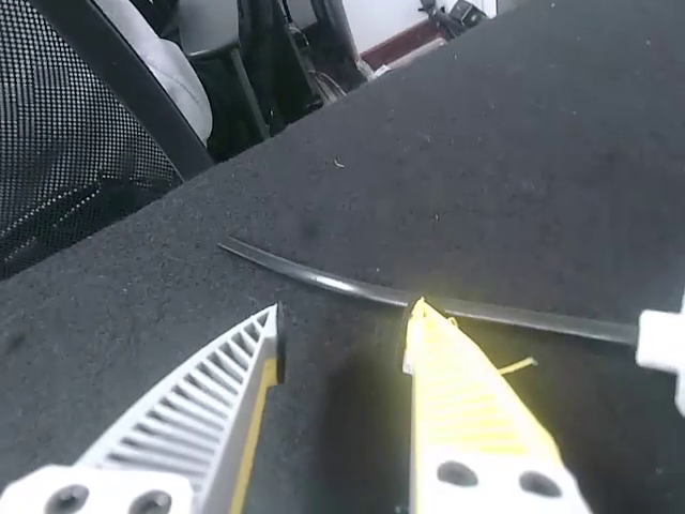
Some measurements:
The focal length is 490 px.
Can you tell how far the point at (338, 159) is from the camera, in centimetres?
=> approximately 19.4 cm
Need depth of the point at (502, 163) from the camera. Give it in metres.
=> approximately 0.164 m
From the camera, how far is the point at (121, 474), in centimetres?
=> approximately 7.3 cm
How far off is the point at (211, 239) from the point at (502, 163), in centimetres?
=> approximately 11.0 cm
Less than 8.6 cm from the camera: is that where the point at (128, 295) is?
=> no
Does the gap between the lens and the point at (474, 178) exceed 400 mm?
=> no
